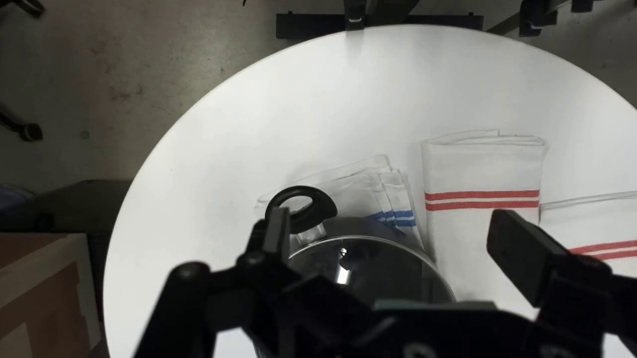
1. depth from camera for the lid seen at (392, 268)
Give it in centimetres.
43.1 centimeters
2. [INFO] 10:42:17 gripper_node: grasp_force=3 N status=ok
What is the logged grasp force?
The logged grasp force is 3 N.
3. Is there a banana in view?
No, there is no banana in view.
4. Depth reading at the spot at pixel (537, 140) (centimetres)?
47.9 centimeters
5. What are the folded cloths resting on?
A white round table
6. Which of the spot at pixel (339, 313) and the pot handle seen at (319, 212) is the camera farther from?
The pot handle seen at (319, 212)
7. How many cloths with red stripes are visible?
Two cloths with red stripes are visible.
